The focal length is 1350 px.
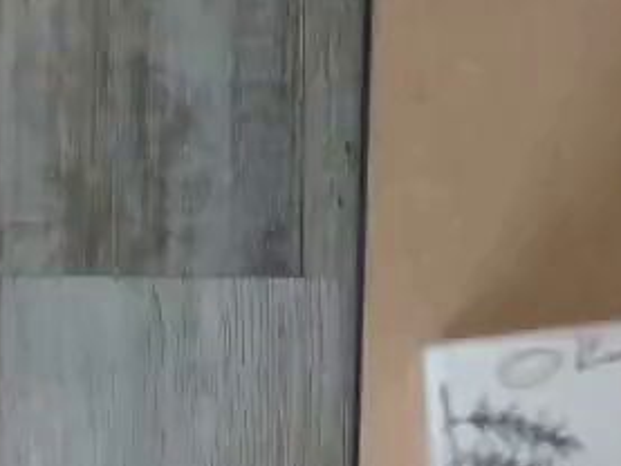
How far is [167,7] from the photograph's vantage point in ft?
1.25

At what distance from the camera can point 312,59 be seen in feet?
1.24

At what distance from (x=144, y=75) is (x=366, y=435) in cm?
13.4

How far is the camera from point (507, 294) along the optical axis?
296 mm

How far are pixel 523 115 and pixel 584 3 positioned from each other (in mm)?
29

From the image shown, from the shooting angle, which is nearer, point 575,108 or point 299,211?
point 575,108

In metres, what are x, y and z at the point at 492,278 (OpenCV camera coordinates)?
(0.040, 0.010, 0.296)

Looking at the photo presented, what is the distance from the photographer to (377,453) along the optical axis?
0.970 ft

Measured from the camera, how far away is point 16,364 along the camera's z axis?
1.220ft

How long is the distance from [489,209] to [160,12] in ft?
0.42

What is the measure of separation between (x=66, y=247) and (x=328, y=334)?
76 millimetres

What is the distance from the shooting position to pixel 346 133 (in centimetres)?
37.6

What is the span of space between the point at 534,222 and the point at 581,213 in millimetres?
11

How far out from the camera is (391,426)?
0.29 m

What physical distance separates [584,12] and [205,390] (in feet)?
0.48

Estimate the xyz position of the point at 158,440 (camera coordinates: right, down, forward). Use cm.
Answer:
(-4.1, 5.6, 36.9)

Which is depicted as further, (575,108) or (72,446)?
(72,446)

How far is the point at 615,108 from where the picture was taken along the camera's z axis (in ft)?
0.98

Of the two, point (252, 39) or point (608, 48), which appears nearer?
point (608, 48)

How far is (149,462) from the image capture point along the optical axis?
369mm

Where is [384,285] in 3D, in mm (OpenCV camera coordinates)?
(16, 12, 298)
